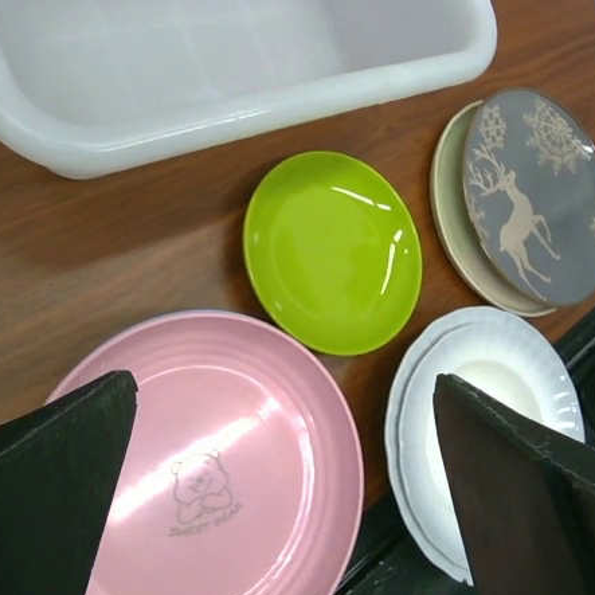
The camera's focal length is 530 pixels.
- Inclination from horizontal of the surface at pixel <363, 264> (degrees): 2
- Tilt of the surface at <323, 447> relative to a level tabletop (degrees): 26
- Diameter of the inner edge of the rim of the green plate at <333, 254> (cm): 13.8
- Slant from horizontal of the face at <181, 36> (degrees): 0
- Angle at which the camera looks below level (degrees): 62
